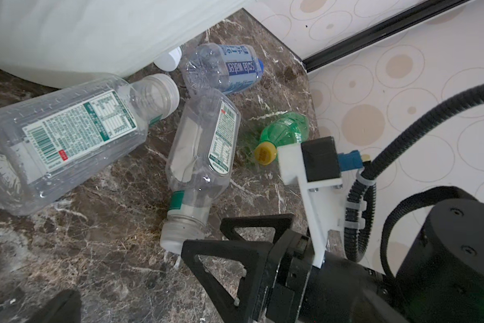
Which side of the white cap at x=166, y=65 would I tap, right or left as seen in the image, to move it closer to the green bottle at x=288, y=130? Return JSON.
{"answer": "left"}
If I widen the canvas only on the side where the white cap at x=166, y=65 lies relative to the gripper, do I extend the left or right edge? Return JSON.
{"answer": "left"}
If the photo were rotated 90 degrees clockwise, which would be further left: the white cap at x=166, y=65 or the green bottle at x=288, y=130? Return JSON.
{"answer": "the green bottle"}
